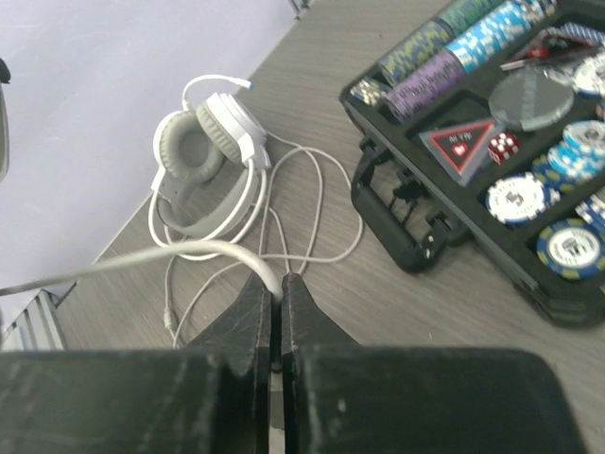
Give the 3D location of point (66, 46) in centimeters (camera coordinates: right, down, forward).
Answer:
(-35.5, -27.1, 59.9)

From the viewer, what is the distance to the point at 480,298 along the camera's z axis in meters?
0.325

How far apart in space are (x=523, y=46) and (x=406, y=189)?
0.164m

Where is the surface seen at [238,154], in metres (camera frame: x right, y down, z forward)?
(-0.082, -0.092, 0.522)

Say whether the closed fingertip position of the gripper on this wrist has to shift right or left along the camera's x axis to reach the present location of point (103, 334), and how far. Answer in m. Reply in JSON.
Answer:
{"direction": "left", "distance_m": 0.265}

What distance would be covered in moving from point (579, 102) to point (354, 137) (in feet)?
0.778

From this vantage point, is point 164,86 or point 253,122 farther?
point 164,86

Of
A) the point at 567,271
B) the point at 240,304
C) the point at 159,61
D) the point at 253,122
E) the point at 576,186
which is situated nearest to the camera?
the point at 240,304

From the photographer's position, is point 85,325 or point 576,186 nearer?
point 576,186

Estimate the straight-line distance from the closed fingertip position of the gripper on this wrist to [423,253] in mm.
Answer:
216

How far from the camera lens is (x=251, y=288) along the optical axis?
12.4 cm

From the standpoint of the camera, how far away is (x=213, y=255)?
508 mm

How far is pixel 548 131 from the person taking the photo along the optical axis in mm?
310

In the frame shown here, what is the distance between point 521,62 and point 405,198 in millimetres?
148

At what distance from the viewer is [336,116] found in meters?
0.534

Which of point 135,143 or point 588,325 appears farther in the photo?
point 135,143

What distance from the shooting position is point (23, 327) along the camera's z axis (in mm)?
667

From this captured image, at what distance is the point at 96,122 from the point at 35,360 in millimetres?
730

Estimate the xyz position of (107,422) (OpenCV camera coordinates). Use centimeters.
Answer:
(-1.5, 1.5, 3.0)

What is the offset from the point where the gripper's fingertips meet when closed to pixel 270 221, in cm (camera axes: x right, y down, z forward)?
(-2.9, -2.6, 34.5)

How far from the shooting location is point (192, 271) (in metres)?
0.520

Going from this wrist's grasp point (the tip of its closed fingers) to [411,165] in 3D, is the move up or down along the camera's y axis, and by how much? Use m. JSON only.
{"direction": "up", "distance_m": 0.074}

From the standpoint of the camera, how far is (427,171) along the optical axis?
0.350m

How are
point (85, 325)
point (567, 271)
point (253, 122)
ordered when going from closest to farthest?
point (567, 271) → point (253, 122) → point (85, 325)

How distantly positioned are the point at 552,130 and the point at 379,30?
35.4cm

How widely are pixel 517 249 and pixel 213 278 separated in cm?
33.3

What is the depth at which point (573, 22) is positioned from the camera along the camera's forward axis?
1.175 ft
